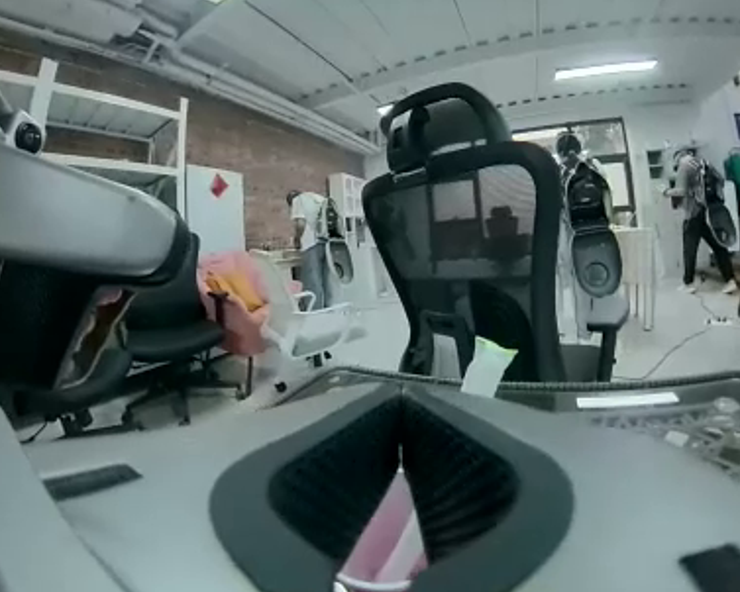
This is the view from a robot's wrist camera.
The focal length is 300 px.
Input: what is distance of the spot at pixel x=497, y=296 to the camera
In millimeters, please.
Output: It's 540 millimeters away.
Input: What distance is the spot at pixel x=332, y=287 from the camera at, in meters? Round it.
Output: Around 2.83 meters.
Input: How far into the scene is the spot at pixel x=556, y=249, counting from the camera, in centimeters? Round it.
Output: I'd say 42 centimeters.
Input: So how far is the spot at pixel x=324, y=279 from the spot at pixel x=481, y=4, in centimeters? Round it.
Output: About 292 centimeters apart.
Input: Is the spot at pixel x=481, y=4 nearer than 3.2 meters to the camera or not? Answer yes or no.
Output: yes
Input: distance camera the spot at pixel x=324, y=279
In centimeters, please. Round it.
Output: Maybe 283 centimeters.
